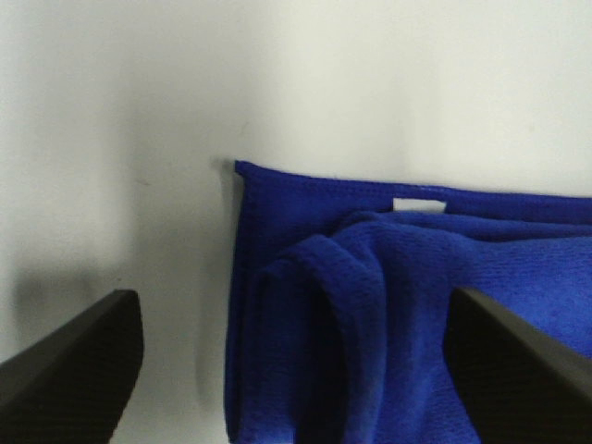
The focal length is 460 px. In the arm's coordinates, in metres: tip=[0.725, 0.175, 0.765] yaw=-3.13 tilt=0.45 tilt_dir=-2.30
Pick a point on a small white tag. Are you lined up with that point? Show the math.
Small white tag: at (418, 204)
Spot straight below the gripper: (276, 306)
Gap right in the picture ≈ 0.064 m
Gap up in the picture ≈ 0.029 m
Picture right, in the arm's axes = (cos(yaw), sin(yaw)) = (cos(-3.13), sin(-3.13)) = (-1.000, -0.012)
Picture up, in the arm's axes = (-sin(yaw), cos(yaw)) = (0.012, -1.000)
Move = gap right × picture right + gap up × picture up = 0.064 × (-1.000, -0.012) + 0.029 × (0.012, -1.000) = (-0.064, -0.030) m
Target = tip + move = (0.725, 0.175) + (-0.064, -0.030) = (0.661, 0.145) m
Distance to move = √((-0.064)² + (-0.030)²) = 0.071 m
Lined up (within 0.02 m)? 0.071 ≥ 0.02, so no
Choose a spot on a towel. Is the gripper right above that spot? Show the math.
Towel: at (370, 306)
Spot straight below the gripper: (276, 306)
Gap right in the picture ≈ 0.022 m
Gap up in the picture ≈ 0.003 m
Picture right, in the arm's axes = (cos(yaw), sin(yaw)) = (cos(-3.13), sin(-3.13)) = (-1.000, -0.012)
Picture up, in the arm's axes = (-sin(yaw), cos(yaw)) = (0.012, -1.000)
Move = gap right × picture right + gap up × picture up = 0.022 × (-1.000, -0.012) + 0.003 × (0.012, -1.000) = (-0.022, -0.003) m
Target = tip + move = (0.725, 0.175) + (-0.022, -0.003) = (0.703, 0.172) m
Distance to move = √((-0.022)² + (-0.003)²) = 0.022 m
Lined up (within 0.02 m)? 0.022 ≥ 0.02, so no
